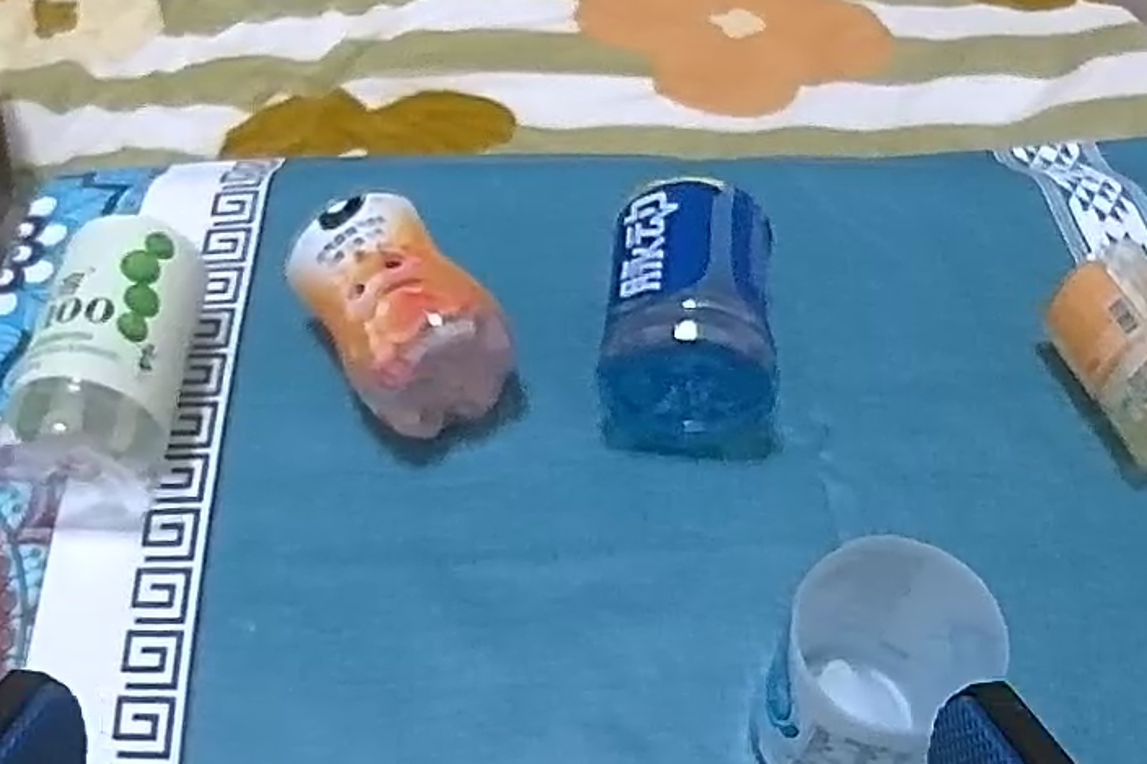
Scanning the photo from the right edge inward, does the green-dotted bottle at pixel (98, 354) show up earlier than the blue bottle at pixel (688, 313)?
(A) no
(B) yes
(A) no
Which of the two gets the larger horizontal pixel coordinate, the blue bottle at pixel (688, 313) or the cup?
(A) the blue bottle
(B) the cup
(B) the cup
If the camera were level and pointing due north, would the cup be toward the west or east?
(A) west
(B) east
(B) east
